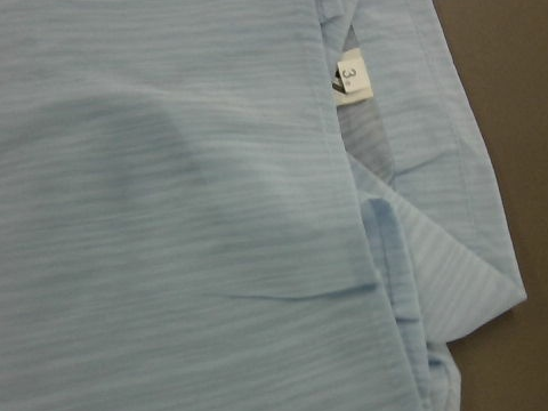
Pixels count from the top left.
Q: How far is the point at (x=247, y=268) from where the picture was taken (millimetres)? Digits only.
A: 208
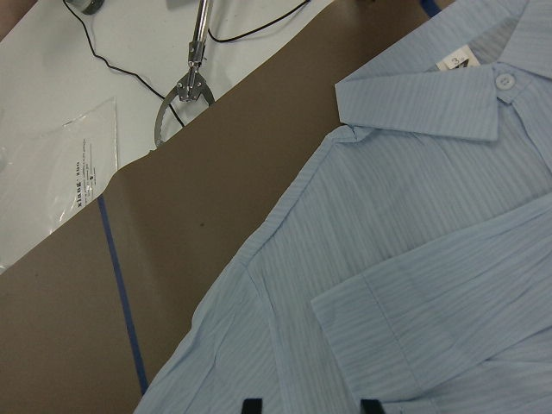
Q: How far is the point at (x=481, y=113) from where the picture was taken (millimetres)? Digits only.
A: 293
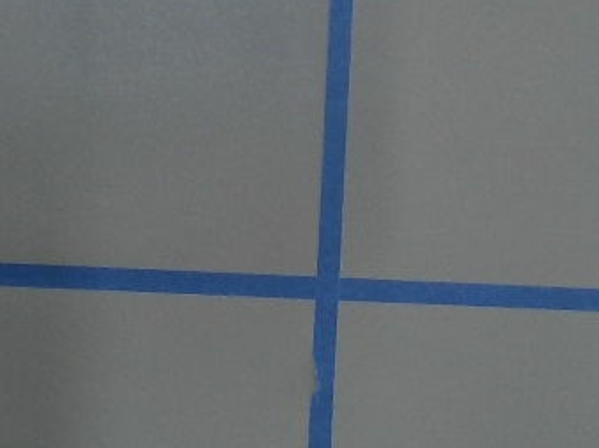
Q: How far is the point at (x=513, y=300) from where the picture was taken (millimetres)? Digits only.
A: 367
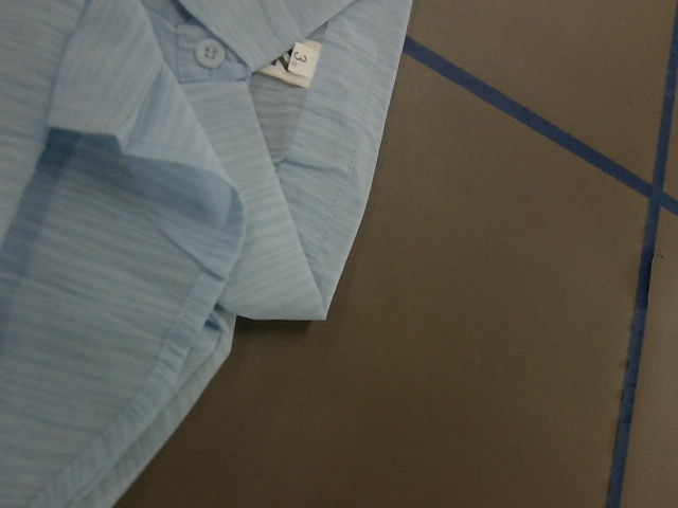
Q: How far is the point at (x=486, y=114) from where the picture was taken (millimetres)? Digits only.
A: 266
